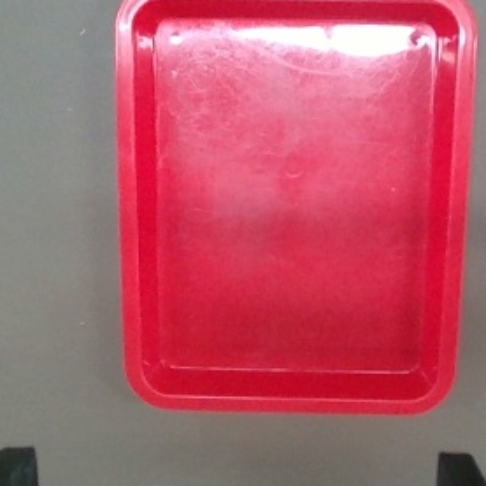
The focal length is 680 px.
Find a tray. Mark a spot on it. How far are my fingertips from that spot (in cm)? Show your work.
Where the fingertips would meet: pixel (244, 467), depth ≈ 16.4 cm
Tray: pixel (293, 116), depth ≈ 52.9 cm
Forward = object depth - fingertip depth = 52.9 - 16.4 = 36.5 cm
Right of the fingertips ≈ 1.5 cm
Down from the fingertips ≈ -14.0 cm
Straight-line distance = √(forward² + right² + down²) = √(36.5² + 1.5² + (-14.0)²) = 39.1 cm
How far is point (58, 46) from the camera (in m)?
0.525
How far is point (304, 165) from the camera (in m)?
0.536
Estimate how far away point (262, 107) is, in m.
0.529
